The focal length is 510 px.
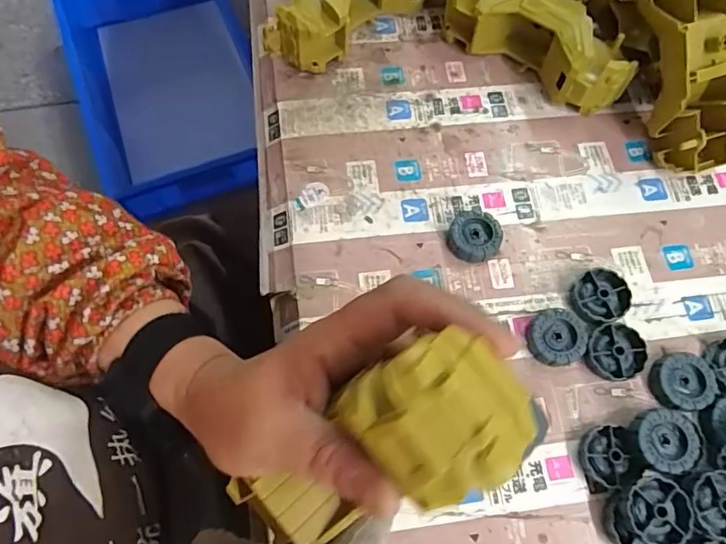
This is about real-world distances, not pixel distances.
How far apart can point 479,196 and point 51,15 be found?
1532mm

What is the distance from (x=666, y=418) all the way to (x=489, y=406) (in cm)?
21.8

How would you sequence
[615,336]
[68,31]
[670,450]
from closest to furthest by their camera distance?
[670,450] → [615,336] → [68,31]

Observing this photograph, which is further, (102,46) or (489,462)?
(102,46)

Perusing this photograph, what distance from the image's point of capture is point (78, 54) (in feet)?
4.823

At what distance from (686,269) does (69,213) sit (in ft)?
1.373

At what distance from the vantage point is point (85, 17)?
1426 millimetres

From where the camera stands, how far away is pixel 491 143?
1.391ft

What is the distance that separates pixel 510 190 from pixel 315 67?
196 millimetres

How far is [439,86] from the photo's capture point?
0.448 metres

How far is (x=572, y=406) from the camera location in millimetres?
348

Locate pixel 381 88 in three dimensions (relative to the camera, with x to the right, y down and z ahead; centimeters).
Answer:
(1.6, -15.8, 44.7)

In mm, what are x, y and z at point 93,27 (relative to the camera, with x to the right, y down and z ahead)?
(-745, -675, 1441)

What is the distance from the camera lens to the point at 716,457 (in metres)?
0.324

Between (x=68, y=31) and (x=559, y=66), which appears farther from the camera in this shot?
(x=68, y=31)

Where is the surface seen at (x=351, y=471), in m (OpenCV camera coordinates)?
(-0.004, 0.075, 0.191)

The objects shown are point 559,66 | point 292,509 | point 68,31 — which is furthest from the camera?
point 68,31

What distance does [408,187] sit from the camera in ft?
1.338

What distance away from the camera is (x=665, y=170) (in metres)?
0.414

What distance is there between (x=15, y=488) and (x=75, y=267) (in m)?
0.110

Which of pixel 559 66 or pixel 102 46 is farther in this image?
pixel 102 46

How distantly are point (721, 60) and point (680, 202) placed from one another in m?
0.103

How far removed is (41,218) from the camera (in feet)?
0.927
